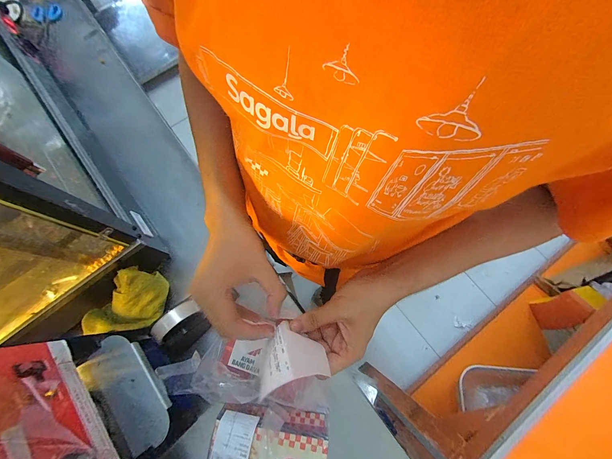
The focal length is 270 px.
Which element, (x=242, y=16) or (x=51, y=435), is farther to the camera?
(x=51, y=435)

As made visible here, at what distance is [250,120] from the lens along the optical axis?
0.203 meters

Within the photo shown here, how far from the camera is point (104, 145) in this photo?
27.72 inches

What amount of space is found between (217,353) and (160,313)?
0.168 m

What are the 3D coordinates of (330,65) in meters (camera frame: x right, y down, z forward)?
(0.013, -0.087, 0.142)

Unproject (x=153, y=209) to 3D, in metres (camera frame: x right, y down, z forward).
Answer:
(-0.352, -0.047, 0.615)

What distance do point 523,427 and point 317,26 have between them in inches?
27.19

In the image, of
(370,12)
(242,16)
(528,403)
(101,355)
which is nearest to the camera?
(370,12)

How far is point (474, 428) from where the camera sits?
556 millimetres

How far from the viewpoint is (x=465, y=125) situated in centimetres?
13.1

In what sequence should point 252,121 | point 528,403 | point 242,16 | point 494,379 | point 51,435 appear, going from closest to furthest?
point 242,16
point 252,121
point 51,435
point 528,403
point 494,379

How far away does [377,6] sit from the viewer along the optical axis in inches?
4.52

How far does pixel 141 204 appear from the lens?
0.616 meters

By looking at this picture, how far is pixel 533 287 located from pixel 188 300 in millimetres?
1526

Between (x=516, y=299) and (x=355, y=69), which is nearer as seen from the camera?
(x=355, y=69)

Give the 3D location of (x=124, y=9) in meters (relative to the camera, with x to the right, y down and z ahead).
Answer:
(-1.337, -1.622, 1.970)

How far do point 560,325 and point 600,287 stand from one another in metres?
0.265

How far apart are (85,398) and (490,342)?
57.68 inches

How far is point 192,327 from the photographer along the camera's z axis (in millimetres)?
498

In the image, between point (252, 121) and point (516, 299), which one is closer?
point (252, 121)

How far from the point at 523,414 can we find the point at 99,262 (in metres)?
0.822

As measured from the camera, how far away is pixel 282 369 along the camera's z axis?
24.5 cm

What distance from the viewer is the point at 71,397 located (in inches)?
12.61
